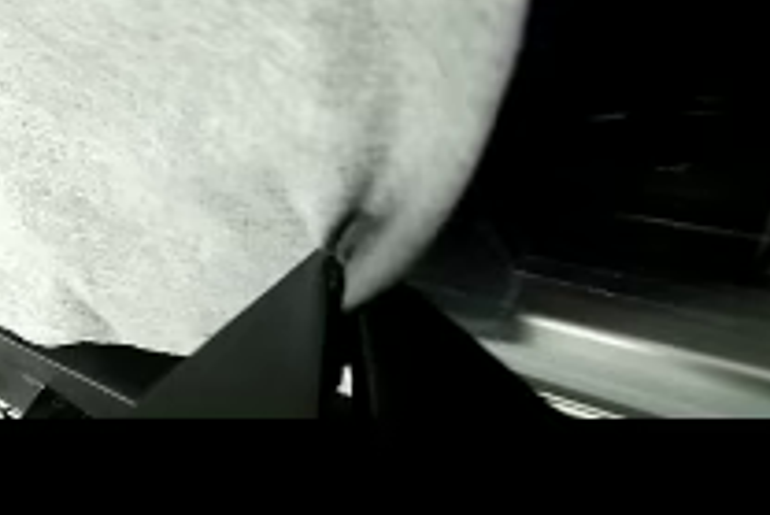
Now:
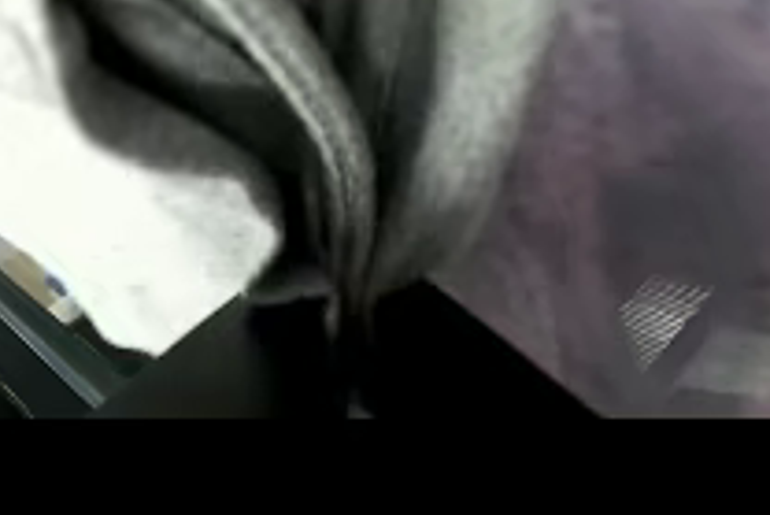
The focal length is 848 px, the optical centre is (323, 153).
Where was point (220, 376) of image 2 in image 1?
on the gripper
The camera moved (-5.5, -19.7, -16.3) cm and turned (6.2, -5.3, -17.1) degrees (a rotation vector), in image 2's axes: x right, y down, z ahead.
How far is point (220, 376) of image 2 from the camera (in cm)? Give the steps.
Match in image 1: it moves with the camera, so can't triangulate
Depth: about 10.8 cm
